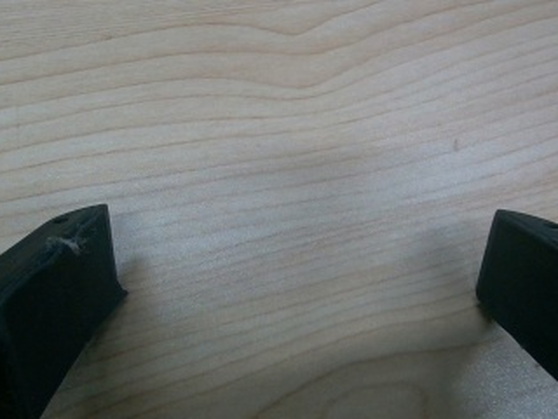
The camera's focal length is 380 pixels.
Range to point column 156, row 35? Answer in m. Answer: 0.133 m
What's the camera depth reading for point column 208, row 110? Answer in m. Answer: 0.120 m
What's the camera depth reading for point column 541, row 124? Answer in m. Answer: 0.124 m
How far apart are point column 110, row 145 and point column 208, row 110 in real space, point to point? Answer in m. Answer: 0.032 m
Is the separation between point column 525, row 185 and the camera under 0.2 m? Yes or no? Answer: yes
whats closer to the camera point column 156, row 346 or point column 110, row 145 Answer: point column 156, row 346
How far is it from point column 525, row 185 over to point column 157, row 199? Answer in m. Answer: 0.107 m
